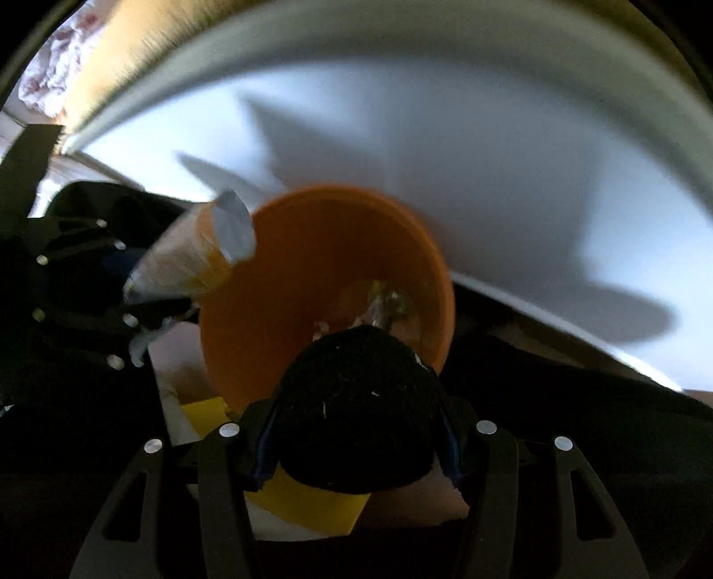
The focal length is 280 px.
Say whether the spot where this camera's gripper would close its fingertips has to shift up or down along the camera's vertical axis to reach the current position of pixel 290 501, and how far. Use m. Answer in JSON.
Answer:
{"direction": "down", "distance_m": 0.163}

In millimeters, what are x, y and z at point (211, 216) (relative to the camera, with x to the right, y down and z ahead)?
(-77, -48, 123)

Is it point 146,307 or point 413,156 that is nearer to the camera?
point 146,307

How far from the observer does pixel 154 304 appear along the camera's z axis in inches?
5.27

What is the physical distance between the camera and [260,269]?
308 mm

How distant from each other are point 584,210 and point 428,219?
0.142 m

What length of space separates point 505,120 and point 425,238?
0.113 meters

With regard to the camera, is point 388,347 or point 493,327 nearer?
point 388,347

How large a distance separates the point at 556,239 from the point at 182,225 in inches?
9.57

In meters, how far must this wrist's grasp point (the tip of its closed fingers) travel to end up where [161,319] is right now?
0.130

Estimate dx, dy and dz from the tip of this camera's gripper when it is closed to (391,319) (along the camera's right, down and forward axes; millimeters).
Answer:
(43, -23, 239)

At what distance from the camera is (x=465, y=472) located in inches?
2.49

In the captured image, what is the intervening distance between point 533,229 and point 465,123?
10.0 cm

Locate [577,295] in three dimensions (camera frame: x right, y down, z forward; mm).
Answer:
(218, -13, 210)

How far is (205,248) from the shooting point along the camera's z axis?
12.1 centimetres

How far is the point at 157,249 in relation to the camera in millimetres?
128

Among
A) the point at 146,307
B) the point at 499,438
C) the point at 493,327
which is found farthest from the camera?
the point at 493,327

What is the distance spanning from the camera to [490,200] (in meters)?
0.165

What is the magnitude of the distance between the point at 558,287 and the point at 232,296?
34.6 centimetres

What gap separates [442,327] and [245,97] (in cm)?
22.4

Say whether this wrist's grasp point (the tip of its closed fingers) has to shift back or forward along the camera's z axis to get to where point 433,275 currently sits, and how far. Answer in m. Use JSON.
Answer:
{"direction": "forward", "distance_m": 0.078}

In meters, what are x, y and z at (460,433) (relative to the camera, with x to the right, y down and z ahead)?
(0.032, 0.039, 0.075)

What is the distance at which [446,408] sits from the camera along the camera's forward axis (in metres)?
0.087

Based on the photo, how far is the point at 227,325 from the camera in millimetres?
278

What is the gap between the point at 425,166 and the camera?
16.5 centimetres

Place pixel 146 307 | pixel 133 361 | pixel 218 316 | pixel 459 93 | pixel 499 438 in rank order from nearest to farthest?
pixel 499 438 < pixel 459 93 < pixel 146 307 < pixel 133 361 < pixel 218 316
